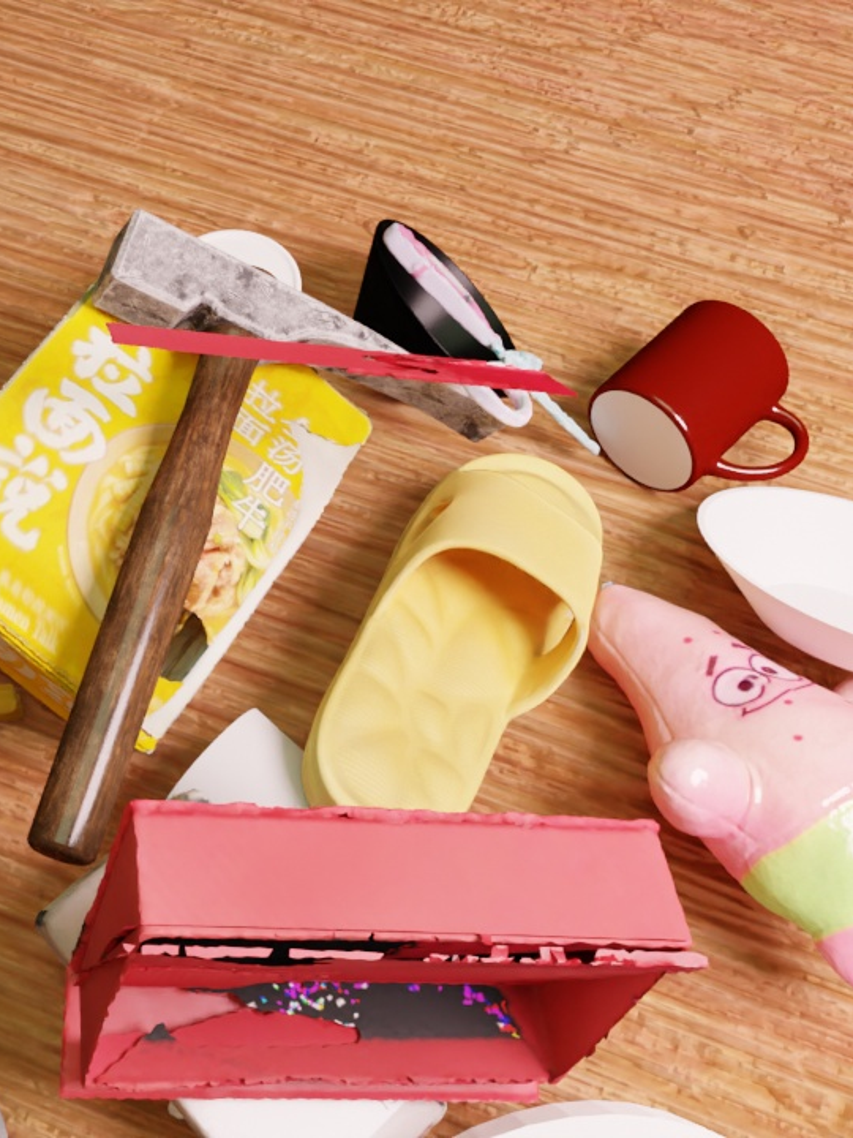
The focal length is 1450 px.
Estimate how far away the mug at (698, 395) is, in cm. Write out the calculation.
Endpoints: (588, 422), (802, 422)
True span ≈ 11.7 cm
Span in pixels = 802 - 588 = 214 px
Depth = focal length × true span / span in pixels = 1450 × 11.7 / 214 = 79.3 cm
